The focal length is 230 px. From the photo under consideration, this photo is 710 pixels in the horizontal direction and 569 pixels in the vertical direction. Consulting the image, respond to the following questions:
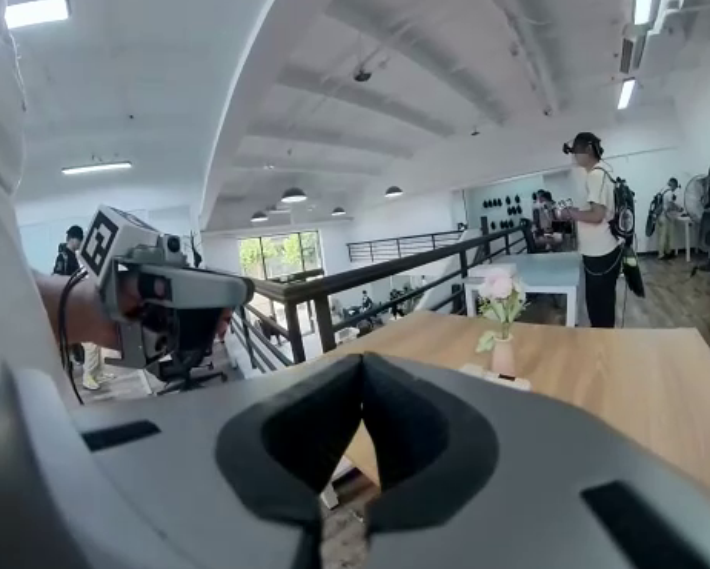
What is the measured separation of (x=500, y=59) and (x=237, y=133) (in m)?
3.870

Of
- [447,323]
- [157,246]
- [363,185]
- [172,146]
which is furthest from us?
[363,185]

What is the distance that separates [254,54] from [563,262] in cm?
255.4

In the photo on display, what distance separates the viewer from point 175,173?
12.610 ft

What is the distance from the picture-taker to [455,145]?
17.862 feet

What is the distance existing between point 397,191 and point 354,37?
4408 millimetres

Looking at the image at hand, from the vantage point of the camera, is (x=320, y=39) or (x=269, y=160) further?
(x=269, y=160)

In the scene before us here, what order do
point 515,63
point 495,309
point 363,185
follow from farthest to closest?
point 363,185 → point 515,63 → point 495,309

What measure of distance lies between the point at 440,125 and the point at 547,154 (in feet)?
9.172

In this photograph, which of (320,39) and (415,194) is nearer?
(320,39)

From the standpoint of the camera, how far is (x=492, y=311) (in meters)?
0.578

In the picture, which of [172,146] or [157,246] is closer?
[157,246]

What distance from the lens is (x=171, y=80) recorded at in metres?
1.875

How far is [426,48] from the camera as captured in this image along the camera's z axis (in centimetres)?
211.5

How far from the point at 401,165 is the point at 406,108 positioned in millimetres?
2532

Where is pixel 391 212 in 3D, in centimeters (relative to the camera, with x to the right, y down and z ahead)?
(113.7, -222.9, 695.5)

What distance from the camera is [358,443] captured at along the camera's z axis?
18.54 inches

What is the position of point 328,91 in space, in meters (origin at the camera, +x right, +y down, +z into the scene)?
(-0.468, -3.079, 2.936)

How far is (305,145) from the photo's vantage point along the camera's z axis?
474.5 centimetres

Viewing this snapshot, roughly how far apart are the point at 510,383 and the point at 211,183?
352.2 cm

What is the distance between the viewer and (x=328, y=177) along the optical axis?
6.664 metres

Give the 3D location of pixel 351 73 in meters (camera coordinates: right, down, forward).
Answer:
(-0.061, -2.257, 1.869)

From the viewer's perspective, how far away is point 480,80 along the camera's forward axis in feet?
9.103
